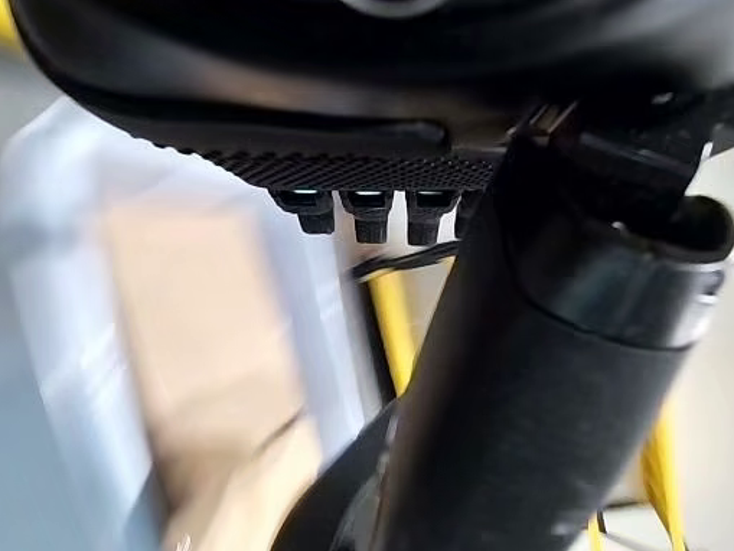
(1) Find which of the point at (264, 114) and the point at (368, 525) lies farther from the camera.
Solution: The point at (368, 525)
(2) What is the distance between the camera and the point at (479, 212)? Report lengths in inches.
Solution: Approximately 2.5 in
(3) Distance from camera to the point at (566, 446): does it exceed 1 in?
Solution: Yes
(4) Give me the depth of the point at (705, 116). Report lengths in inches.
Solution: Approximately 2.1 in
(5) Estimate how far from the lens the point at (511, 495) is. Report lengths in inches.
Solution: Approximately 2.9 in
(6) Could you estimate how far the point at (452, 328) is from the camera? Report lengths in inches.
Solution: Approximately 2.8 in
